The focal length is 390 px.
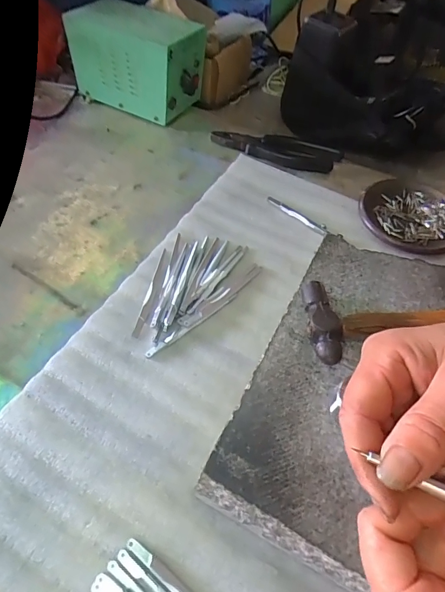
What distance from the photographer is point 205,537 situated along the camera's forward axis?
26.5 cm

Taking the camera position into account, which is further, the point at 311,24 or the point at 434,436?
the point at 311,24

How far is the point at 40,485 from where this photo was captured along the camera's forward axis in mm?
280

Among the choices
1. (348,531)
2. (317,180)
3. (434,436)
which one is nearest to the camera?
(434,436)

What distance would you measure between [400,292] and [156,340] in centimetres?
20.9

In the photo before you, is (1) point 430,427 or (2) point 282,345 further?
(2) point 282,345

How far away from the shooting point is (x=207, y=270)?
388 mm

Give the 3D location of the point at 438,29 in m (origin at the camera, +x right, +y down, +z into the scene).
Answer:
(0.348, -0.430, 0.614)

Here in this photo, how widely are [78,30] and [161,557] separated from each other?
1.924 ft

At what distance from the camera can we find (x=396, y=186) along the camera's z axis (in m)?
0.460

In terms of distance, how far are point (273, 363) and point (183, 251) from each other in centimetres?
17.1

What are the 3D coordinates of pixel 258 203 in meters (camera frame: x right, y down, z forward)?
(0.042, -0.108, 0.450)

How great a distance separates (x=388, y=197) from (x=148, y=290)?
296 millimetres

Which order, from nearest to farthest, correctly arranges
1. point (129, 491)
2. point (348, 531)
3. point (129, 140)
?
point (348, 531), point (129, 491), point (129, 140)

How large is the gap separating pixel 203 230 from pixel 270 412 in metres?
0.227

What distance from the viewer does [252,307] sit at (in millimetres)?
370

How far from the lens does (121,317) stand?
14.08 inches

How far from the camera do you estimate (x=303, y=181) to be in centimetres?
46.9

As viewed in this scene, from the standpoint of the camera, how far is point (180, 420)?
307 millimetres

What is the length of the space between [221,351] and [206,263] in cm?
9.9

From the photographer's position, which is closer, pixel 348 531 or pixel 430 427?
pixel 430 427

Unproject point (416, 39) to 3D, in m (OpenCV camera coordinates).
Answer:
(0.309, -0.409, 0.609)

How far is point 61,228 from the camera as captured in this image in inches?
16.62
